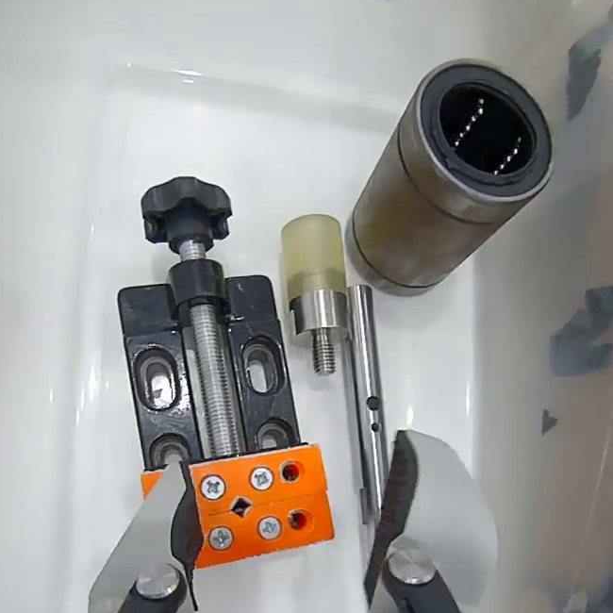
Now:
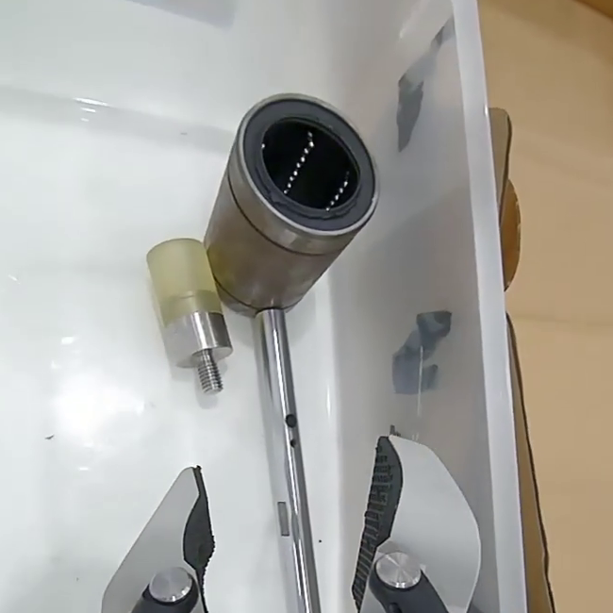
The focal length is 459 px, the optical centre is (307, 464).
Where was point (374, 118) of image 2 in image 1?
[543, 86]
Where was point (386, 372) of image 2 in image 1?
[541, 351]
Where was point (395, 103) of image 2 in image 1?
[565, 71]
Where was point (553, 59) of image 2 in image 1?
out of view
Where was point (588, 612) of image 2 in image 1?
out of view
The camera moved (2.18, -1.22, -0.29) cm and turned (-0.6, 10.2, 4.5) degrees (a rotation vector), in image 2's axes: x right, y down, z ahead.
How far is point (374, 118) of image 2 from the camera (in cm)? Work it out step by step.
In image 1: (543, 86)
Lens distortion: too large to triangulate
Estimated depth ≈ 18.1 cm
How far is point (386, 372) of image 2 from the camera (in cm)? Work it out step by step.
In image 1: (541, 351)
Lens distortion: too large to triangulate
Estimated depth ≈ 18.8 cm
